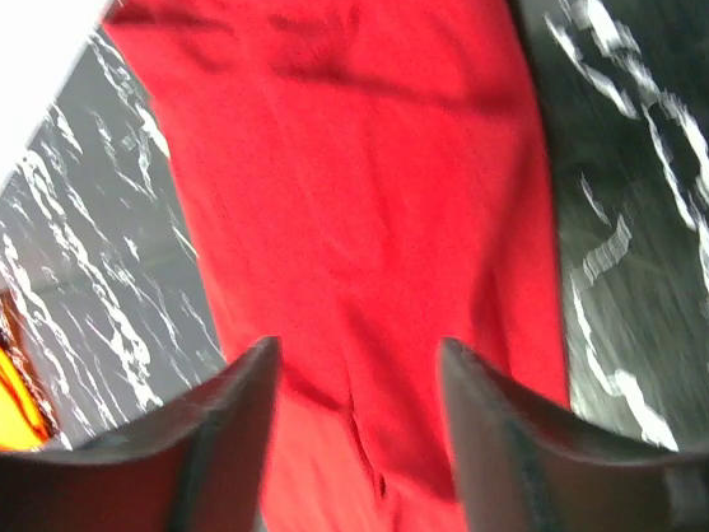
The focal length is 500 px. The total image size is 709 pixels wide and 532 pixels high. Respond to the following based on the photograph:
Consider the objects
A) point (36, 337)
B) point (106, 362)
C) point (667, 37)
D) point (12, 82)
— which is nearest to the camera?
point (667, 37)

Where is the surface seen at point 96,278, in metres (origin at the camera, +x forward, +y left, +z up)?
(0.443, 0.228, -0.011)

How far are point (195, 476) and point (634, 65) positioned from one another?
192 millimetres

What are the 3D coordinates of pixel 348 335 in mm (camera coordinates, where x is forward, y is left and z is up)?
(275, 3, -38)

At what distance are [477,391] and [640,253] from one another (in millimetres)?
129

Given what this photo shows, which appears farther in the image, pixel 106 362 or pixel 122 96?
pixel 106 362

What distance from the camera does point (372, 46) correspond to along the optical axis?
21.6cm

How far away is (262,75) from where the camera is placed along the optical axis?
0.259m

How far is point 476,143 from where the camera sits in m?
0.208

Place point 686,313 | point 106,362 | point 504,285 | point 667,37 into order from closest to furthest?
point 667,37
point 686,313
point 504,285
point 106,362

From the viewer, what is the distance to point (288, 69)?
0.248m

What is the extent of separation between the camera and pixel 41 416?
629 millimetres

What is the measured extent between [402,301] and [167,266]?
8.08 inches

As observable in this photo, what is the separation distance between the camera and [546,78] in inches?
7.66

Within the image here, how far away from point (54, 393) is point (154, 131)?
41.4 centimetres

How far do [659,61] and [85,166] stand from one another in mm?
388

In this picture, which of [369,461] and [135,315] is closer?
[369,461]

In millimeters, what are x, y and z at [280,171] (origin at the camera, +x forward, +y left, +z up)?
(269, 39, 50)

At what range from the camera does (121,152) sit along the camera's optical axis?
1.195 feet

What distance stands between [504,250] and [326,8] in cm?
13.5

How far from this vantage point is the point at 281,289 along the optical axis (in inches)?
11.74

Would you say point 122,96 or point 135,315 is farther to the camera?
point 135,315

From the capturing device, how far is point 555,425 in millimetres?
81
